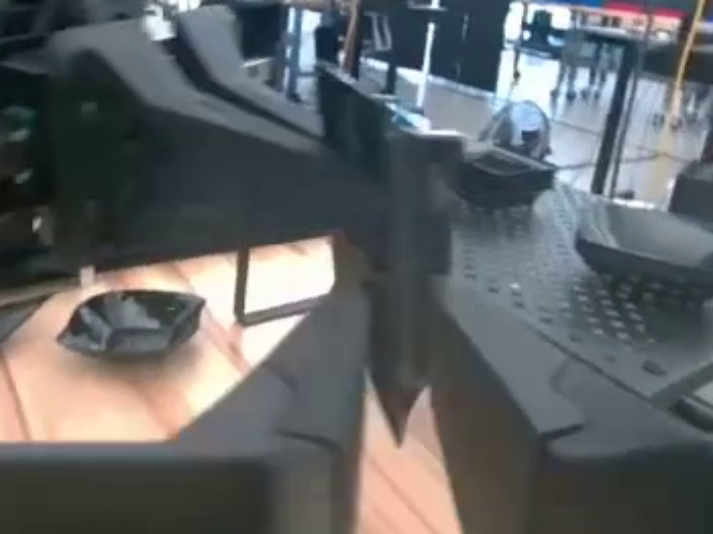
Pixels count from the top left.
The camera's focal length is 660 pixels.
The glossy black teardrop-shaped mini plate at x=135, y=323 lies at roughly 46.0 cm from the camera.
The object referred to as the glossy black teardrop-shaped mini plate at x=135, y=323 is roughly 8.9 cm long.
